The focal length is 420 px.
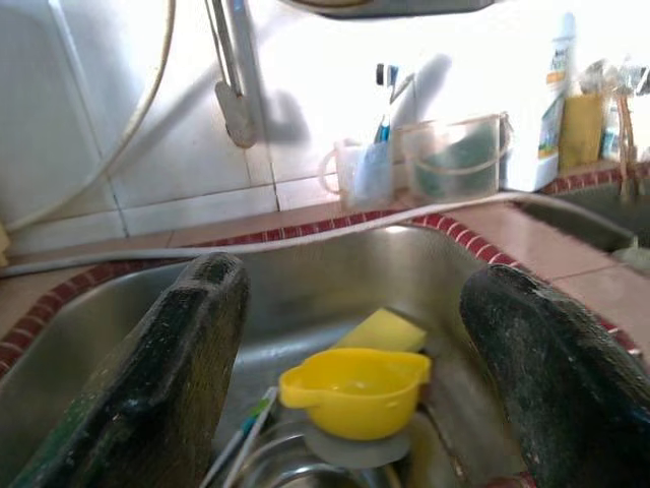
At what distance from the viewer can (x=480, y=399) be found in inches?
15.54

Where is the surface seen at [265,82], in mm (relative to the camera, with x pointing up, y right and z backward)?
(184, -74, -472)

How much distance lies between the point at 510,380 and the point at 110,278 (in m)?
0.430

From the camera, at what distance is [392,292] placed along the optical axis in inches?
19.42

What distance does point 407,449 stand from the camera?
1.137 feet

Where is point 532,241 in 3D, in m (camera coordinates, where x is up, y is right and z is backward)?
(0.000, 0.185, -0.370)

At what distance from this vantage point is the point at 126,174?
0.475 meters

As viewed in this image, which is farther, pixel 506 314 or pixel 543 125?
pixel 543 125

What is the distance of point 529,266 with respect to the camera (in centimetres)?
33.0

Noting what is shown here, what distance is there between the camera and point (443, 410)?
408 millimetres

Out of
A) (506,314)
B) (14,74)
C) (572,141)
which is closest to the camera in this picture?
(506,314)

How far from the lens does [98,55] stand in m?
0.429

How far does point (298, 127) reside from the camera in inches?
19.63

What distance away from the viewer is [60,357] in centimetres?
35.8

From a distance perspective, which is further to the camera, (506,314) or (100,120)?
(100,120)

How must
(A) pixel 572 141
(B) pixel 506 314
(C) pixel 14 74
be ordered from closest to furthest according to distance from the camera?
(B) pixel 506 314 < (C) pixel 14 74 < (A) pixel 572 141

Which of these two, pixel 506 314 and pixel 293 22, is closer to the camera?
pixel 506 314

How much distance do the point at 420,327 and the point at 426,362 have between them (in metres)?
0.093

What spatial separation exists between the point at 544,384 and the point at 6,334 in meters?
0.396

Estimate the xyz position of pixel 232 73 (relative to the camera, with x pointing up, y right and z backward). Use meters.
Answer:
(0.179, -0.104, -0.435)

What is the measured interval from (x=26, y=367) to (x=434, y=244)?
0.384 metres

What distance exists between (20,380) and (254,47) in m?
0.387

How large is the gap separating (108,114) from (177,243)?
0.525 ft
